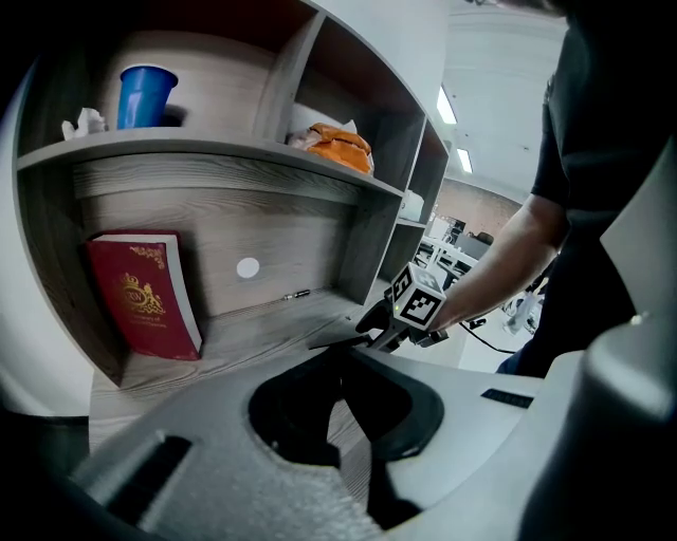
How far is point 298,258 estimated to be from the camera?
1.361 feet

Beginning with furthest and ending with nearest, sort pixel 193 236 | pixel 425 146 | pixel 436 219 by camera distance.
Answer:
1. pixel 436 219
2. pixel 425 146
3. pixel 193 236

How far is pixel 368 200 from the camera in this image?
0.428m

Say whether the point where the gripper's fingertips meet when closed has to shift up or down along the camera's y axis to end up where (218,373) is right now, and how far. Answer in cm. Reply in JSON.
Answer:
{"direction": "down", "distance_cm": 13.4}

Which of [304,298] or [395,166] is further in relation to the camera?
[304,298]

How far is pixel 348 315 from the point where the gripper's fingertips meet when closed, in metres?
0.348

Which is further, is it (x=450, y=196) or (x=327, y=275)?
(x=450, y=196)

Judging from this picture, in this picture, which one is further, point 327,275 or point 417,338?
point 327,275

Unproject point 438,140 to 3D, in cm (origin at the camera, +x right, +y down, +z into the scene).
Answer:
(29.7, -38.4, 35.1)

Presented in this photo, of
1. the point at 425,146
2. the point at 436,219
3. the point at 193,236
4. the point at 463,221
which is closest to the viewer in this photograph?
the point at 193,236

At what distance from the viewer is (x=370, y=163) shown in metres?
0.302

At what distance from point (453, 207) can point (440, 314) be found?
5797mm

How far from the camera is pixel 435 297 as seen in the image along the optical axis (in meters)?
0.223

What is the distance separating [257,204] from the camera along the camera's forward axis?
28.1 centimetres

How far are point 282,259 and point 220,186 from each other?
0.214 meters

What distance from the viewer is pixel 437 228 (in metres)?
2.379

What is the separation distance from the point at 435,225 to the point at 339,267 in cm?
253.2

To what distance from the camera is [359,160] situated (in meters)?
0.291

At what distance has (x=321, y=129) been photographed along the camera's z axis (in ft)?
0.735

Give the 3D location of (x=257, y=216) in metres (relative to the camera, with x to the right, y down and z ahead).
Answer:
(-0.163, -0.106, 0.293)

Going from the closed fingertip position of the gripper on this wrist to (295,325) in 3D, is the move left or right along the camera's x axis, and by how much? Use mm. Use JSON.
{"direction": "left", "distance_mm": 112}

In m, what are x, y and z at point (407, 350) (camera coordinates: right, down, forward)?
(0.188, 0.223, 0.385)

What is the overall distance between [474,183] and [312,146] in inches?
236.19

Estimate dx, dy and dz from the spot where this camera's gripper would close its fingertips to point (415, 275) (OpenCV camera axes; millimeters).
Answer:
(115, -42, 131)

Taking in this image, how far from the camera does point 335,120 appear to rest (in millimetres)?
283

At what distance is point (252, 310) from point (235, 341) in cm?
10.2

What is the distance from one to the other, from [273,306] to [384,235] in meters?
0.353
